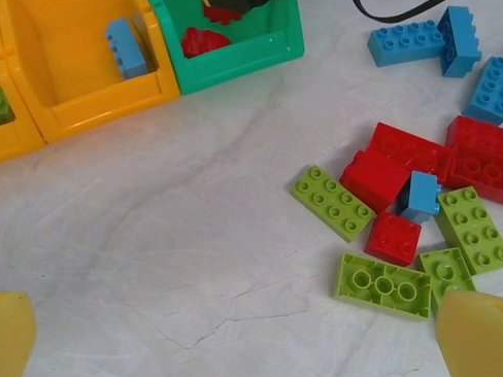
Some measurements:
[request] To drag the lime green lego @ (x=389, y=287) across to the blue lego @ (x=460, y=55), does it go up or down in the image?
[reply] up
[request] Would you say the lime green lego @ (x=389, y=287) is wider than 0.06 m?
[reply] no
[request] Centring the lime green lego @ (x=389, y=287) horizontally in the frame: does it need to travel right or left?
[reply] left
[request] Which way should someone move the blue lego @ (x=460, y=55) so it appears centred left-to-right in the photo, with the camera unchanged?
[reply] left
